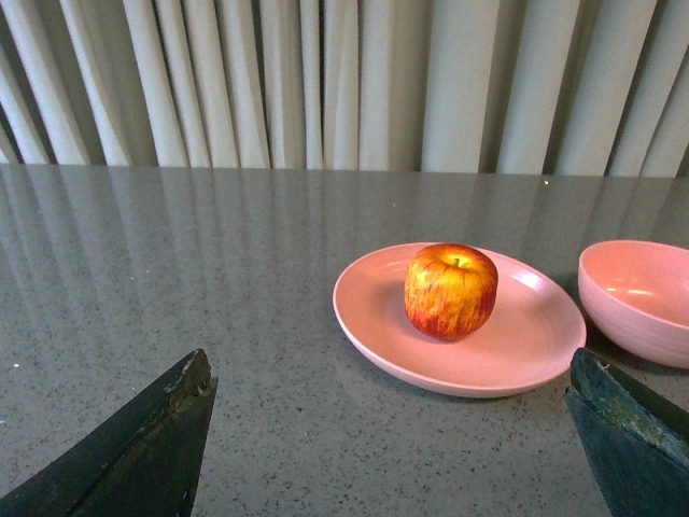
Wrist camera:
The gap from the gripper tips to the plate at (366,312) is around 10.2 inches.
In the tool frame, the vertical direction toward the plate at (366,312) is down.
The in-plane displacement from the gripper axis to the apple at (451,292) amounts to 2.6 inches right and 3.8 inches down.
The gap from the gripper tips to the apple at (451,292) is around 8.2 inches.
